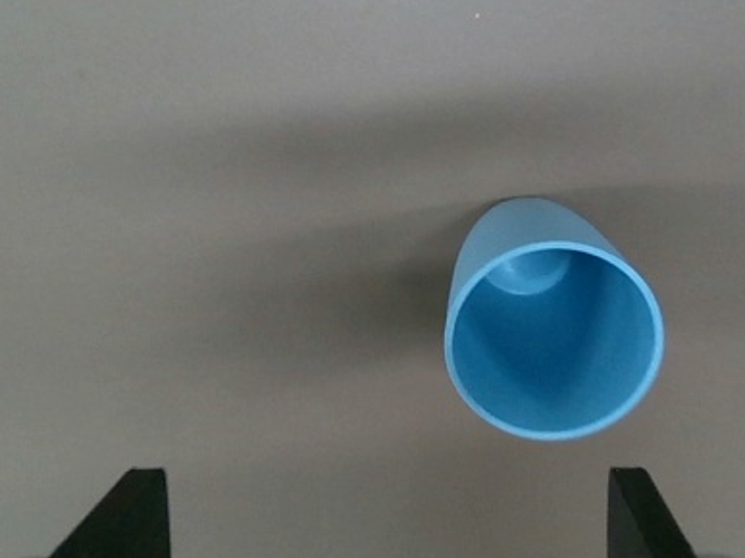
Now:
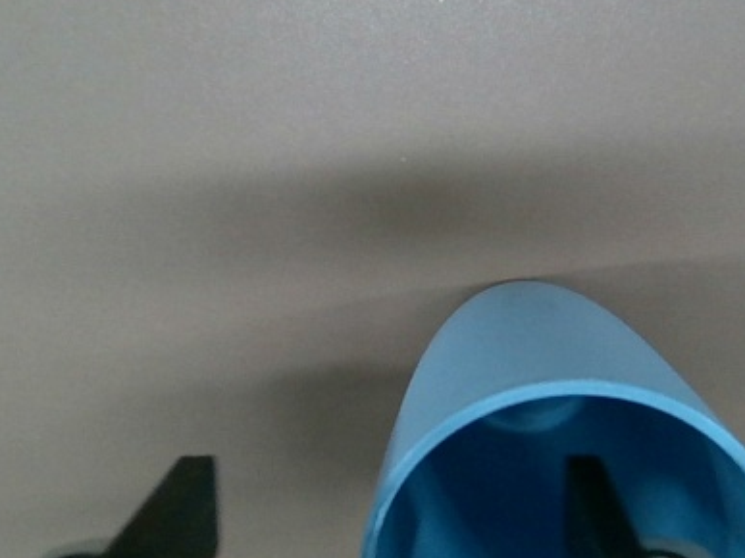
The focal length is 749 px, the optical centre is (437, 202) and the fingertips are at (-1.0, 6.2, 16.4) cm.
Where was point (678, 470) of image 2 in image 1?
[616, 295]
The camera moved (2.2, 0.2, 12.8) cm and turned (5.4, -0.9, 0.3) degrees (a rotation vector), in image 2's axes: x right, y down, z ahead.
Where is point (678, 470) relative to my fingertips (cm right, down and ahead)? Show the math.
In image 1: (616, 295)
Lens distortion: small
Without the rotation = (616, 295) rotated by (-5.4, 0.9, -0.3) degrees = (632, 367)
Parallax in y = 367 - 470 = -103 px
Pixels from centre = 367 - 202 = 165 px
Depth = (focal length * move down - pixels from centre * move ahead) / parallax = (749 * 0.2 - 165 * 12.8) / (-103) = (149.8 - 2112) / (-103) = -1962.2 / (-103) = 19.1 cm
Right of the camera = (x - centre x) * depth / focal length = (678 - 437) * 19.1 / 749 = 6.1 cm
Down from the camera = (y - centre y) * depth / focal length = (470 - 202) * 19.1 / 749 = 6.8 cm
Offset = (right, down, depth) - fingertips = (6.1, 6.8, 19.1) - (-1.0, 6.2, 16.4) = (7.1, 0.6, 2.7) cm
Between the fingers? no
